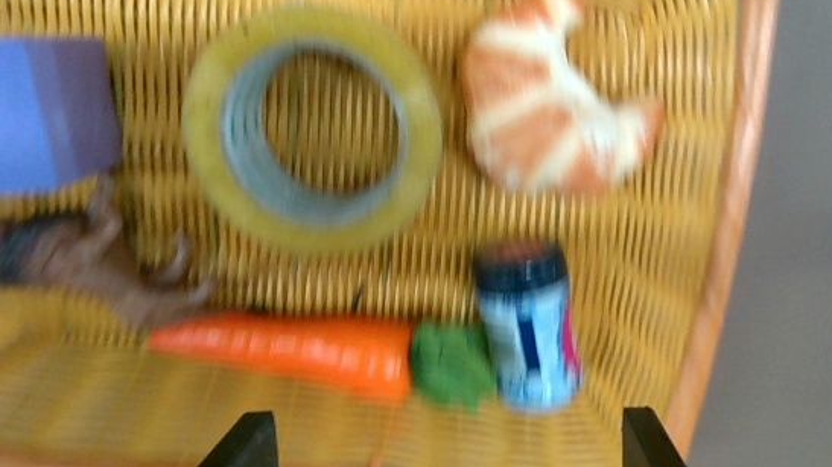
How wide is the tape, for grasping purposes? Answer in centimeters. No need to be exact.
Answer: about 11 cm
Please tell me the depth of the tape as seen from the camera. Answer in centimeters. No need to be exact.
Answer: about 27 cm
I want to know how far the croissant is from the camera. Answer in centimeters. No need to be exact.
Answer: about 26 cm
